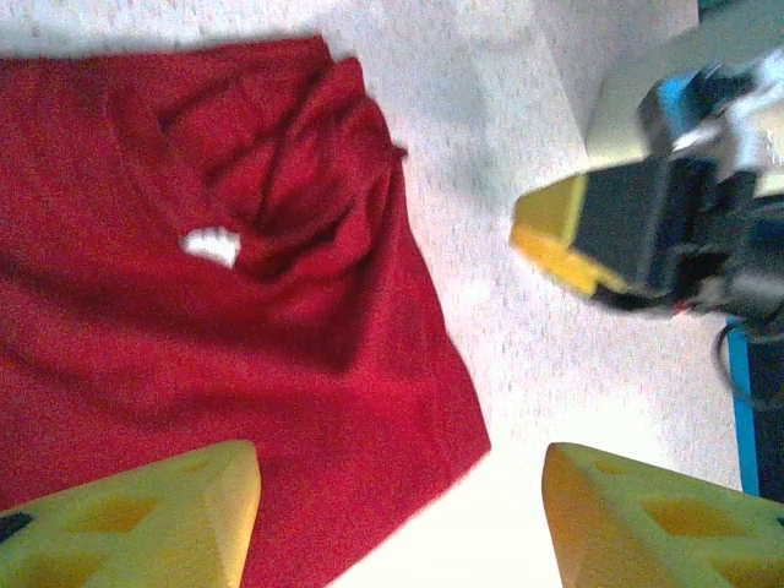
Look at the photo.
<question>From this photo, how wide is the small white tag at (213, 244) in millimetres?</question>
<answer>Roughly 27 mm</answer>
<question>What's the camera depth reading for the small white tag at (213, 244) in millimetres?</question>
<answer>Roughly 229 mm</answer>
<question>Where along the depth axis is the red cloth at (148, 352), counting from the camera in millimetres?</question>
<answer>Roughly 229 mm</answer>
